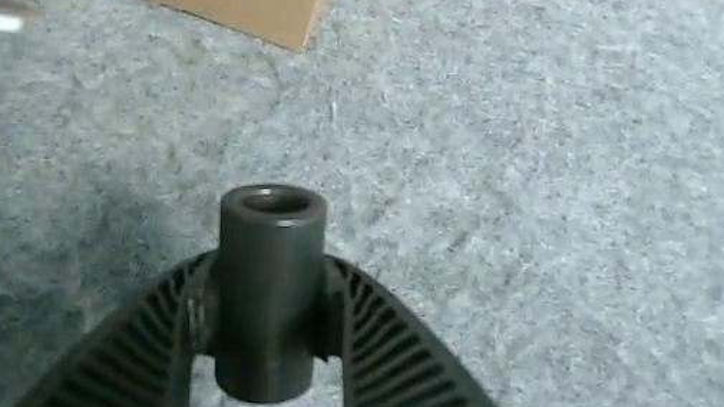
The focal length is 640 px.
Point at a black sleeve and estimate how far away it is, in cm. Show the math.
Position in the image: (270, 235)
Edge pixels: (264, 403), (273, 184)
Apparent size = sqrt((273 - 264)**2 + (403 - 184)**2) = 219 px
Physical size ~ 4.0 cm
Distance = focal length * physical size / apparent size = 640 * 4.0 / 219 = 11.7 cm
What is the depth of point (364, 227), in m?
0.209
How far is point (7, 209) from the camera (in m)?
0.190
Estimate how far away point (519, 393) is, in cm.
18.7
